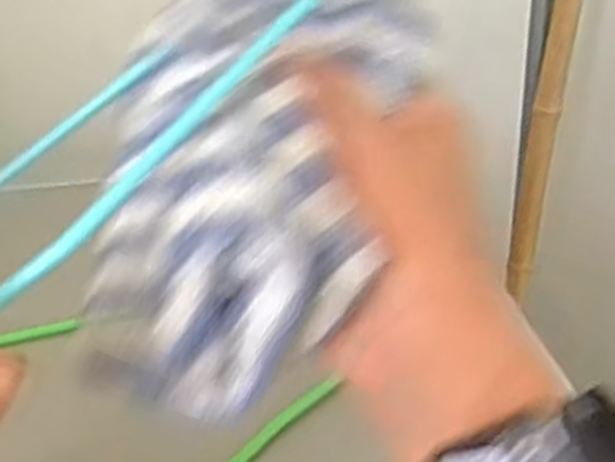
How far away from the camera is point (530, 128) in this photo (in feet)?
2.54

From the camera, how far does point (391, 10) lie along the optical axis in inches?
12.31

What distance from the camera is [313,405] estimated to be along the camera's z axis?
0.45m

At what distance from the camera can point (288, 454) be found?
440 millimetres

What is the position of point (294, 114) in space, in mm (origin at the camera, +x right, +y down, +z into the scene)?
(-4, -35, 269)

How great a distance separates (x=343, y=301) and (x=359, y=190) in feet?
0.11

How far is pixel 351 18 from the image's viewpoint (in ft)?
1.02

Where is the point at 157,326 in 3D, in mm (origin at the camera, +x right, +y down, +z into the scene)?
(-47, 30, 282)

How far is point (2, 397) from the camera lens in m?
0.23

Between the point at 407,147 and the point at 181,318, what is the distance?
88 mm

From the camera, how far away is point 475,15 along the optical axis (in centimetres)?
86.4

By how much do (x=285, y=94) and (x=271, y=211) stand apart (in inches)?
1.67

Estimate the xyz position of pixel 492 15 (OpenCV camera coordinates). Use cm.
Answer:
(17.3, -20.3, 86.3)

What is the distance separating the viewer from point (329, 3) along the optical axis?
0.31 m

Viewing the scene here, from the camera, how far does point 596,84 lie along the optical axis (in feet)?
2.77
